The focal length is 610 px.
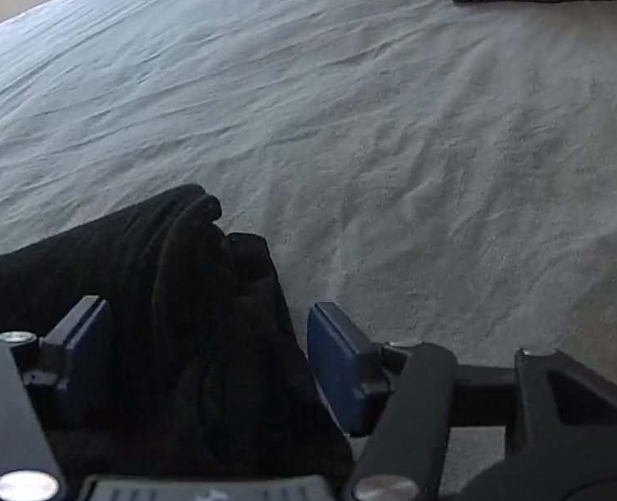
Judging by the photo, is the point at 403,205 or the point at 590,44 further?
the point at 590,44

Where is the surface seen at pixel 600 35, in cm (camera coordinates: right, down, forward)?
(18.6, -12.4, 33.5)

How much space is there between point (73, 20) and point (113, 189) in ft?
2.740

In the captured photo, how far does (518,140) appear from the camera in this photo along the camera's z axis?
26.9cm

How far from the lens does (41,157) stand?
463 millimetres

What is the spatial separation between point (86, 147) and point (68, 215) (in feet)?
0.389

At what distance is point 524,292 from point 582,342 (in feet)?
0.101

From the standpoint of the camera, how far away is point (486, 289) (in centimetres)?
20.6

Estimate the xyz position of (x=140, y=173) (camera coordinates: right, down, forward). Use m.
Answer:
(-0.103, -0.046, 0.365)

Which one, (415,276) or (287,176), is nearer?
(415,276)

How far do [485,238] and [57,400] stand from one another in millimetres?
173

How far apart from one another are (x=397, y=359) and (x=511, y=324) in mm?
102

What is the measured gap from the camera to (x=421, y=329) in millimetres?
202

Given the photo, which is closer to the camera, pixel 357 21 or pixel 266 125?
pixel 266 125

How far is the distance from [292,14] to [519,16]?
0.245 metres

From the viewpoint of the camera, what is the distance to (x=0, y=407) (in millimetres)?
72

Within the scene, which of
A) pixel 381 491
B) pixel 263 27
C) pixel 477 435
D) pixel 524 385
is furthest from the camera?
pixel 263 27

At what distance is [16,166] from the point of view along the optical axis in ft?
1.510

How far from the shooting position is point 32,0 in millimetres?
2417

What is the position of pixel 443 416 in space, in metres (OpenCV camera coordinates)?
(0.018, 0.022, 0.079)

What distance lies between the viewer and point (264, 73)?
1.500ft

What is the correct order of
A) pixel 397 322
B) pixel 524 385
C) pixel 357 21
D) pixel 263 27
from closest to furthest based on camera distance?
pixel 524 385 < pixel 397 322 < pixel 357 21 < pixel 263 27

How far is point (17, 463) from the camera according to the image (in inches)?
2.41
